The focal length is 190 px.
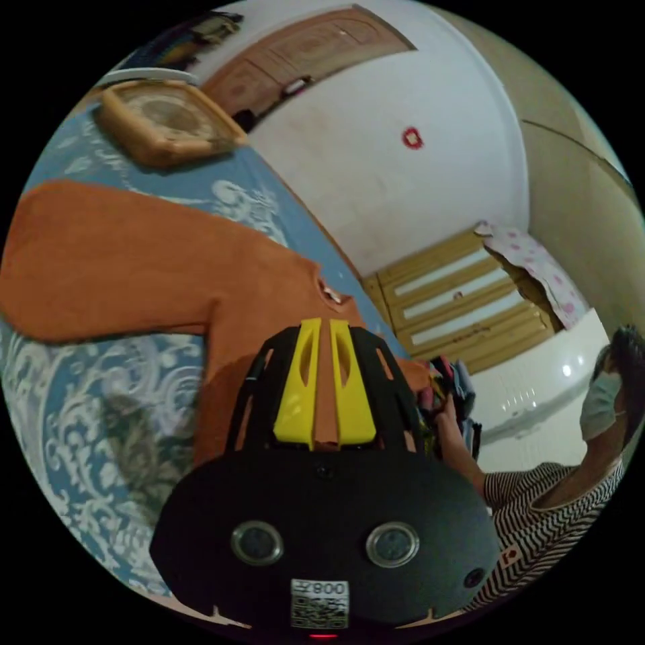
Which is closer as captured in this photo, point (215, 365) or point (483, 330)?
point (215, 365)

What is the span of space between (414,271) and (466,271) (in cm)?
99.1

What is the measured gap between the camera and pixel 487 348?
1.962 meters

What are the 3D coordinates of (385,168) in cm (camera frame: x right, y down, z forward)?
(93.8, -245.5, 223.9)

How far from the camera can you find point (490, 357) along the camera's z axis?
187.9 cm

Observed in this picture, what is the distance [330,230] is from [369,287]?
1381mm

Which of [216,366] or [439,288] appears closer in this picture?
[216,366]

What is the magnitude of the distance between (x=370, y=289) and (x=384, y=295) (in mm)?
351

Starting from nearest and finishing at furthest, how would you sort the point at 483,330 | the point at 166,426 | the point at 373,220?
the point at 166,426
the point at 483,330
the point at 373,220

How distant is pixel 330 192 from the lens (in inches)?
100.16

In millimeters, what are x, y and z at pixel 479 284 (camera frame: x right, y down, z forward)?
(2526, -706, 2443)

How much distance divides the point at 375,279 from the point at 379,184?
1.857 meters

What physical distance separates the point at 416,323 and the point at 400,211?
6.426 feet

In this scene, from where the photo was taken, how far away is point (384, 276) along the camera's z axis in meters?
3.669

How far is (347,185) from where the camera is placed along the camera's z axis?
2465 mm

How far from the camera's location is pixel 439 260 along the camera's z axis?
3077mm

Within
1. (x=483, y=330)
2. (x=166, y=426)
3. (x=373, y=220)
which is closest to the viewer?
(x=166, y=426)

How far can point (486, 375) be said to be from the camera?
1769mm

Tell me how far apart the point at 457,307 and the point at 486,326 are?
561mm

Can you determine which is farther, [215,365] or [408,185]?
[408,185]

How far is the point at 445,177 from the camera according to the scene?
2.209 m

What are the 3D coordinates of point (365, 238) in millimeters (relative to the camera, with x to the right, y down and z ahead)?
(752, -1638, 3211)

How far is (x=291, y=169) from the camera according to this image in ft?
7.286
